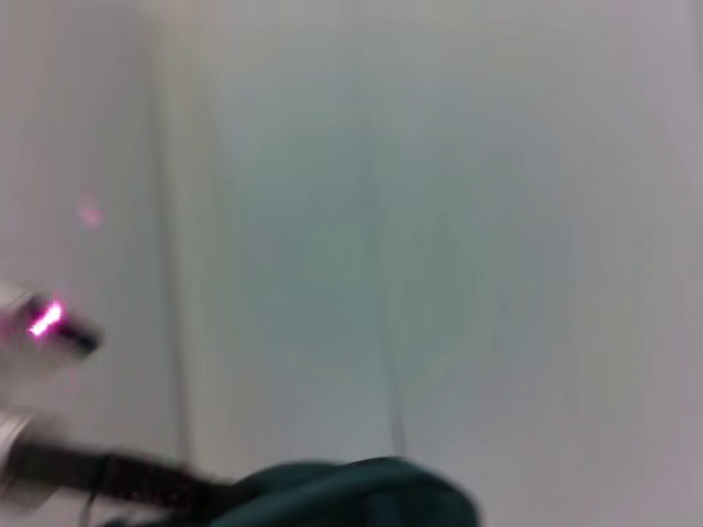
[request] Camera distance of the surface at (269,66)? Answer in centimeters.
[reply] about 84.7 cm
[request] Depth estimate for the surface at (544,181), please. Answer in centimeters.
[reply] about 51.8 cm
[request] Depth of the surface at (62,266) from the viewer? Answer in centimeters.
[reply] about 128.8 cm
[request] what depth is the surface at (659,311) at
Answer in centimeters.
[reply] about 45.0 cm
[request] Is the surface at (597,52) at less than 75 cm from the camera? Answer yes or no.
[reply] yes
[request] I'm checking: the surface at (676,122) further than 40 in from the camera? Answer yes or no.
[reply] no
